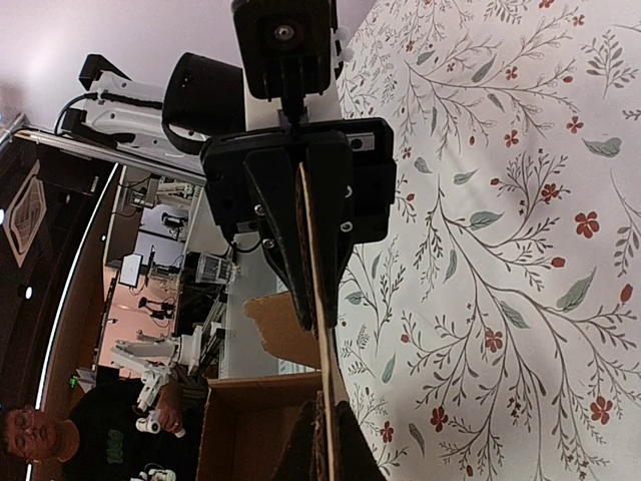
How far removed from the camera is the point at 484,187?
0.786 ft

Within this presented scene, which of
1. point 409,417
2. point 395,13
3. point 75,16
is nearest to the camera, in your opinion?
point 409,417

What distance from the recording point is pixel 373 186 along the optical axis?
187 mm

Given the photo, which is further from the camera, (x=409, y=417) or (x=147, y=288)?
(x=147, y=288)

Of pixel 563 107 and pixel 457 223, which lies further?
pixel 457 223

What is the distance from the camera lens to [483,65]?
260 mm

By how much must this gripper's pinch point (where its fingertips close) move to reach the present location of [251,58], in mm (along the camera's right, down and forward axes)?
(-29, -123, 26)

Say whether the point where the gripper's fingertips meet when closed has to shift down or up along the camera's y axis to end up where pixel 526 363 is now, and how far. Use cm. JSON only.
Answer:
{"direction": "down", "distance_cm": 2.3}

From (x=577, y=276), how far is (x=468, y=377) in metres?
0.102

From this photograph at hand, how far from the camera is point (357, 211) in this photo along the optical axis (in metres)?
0.188

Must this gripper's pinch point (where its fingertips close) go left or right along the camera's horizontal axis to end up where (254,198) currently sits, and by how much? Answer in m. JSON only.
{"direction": "left", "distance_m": 0.030}

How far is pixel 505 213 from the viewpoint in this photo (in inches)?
8.54

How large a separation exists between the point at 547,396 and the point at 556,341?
3.3 cm

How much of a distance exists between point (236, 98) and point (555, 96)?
222 mm

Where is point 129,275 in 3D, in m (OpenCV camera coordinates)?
(-2.161, 0.411, 3.416)

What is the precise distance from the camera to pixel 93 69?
281 mm

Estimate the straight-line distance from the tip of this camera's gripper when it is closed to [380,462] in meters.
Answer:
0.223

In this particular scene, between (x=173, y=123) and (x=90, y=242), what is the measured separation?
181.69 inches

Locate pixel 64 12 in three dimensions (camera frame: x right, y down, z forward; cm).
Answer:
(-54.5, -47.8, 46.8)

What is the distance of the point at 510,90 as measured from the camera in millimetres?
228

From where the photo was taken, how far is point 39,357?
3011 mm

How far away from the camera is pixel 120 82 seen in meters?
0.292

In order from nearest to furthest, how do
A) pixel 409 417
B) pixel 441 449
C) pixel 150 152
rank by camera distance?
pixel 441 449
pixel 409 417
pixel 150 152

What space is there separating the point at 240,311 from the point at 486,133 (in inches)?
26.33

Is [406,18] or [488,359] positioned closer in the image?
[488,359]

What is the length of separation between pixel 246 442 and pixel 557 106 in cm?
39.2

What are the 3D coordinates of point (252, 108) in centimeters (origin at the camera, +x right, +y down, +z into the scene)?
(-4.2, -7.9, 19.7)
